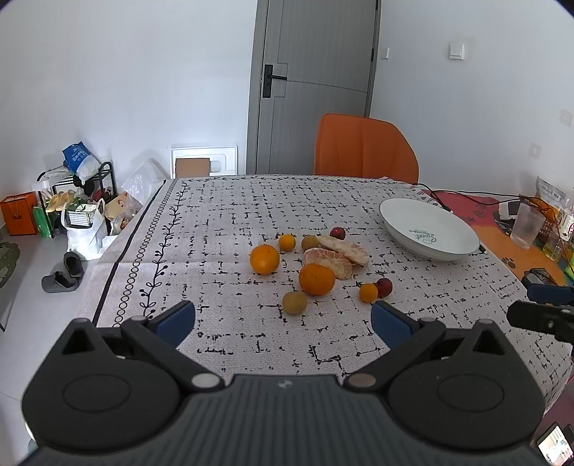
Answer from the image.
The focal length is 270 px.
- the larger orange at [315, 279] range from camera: 11.8 in
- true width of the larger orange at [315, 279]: 1.7 in
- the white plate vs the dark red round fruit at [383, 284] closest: the dark red round fruit
